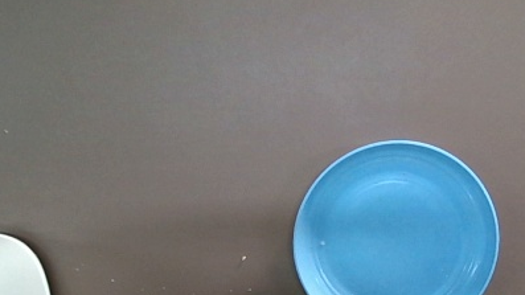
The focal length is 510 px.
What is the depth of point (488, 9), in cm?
48.2
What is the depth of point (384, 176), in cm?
49.9
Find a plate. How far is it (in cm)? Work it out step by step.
Position in the image: (396, 228)
Opposite edges: (294, 240), (499, 240)
Span in pixels = 499 - 294 = 205 px
True span ≈ 19.8 cm
Distance = focal length × true span / span in pixels = 510 × 19.8 / 205 = 49.3 cm
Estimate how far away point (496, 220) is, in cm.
48.7
